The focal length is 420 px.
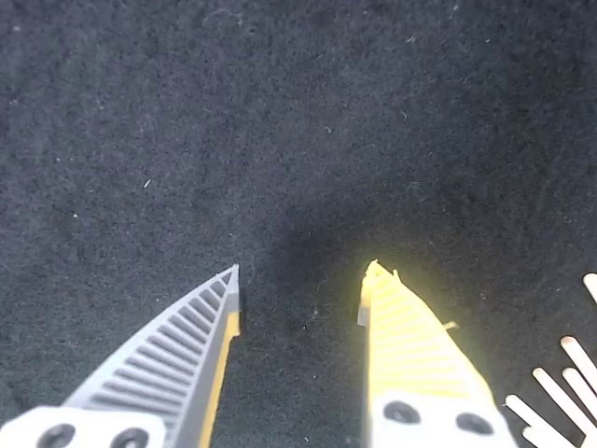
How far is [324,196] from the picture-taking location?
0.456 feet

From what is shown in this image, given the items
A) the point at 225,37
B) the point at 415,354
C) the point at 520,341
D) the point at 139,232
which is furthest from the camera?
the point at 520,341

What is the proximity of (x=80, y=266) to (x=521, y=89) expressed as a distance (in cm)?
15.3

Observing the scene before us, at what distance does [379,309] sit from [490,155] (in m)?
0.068

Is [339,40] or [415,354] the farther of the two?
[339,40]

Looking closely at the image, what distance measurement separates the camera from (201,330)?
0.104 meters

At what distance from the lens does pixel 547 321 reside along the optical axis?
0.161 meters

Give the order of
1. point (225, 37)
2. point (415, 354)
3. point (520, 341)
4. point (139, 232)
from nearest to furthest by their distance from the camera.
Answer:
point (415, 354) < point (225, 37) < point (139, 232) < point (520, 341)

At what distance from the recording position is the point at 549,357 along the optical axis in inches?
6.58

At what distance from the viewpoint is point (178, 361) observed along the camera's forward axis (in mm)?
93

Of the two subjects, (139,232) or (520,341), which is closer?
(139,232)

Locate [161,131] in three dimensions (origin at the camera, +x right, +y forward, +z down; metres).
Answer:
(-0.038, 0.129, -0.026)

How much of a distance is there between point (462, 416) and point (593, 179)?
10.9cm

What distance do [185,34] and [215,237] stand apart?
63 millimetres

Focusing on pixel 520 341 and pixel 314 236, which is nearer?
pixel 314 236

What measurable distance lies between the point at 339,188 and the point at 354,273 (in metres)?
0.033

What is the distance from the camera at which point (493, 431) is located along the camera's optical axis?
7.1 cm

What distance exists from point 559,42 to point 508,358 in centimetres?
11.5

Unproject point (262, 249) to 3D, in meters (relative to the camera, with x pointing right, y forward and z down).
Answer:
(-0.009, 0.145, 0.011)

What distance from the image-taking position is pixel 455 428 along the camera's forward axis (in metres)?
0.070

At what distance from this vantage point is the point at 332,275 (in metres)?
0.150

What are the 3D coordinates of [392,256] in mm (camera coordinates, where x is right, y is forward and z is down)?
(36, 148, 13)

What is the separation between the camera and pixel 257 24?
11.9 centimetres
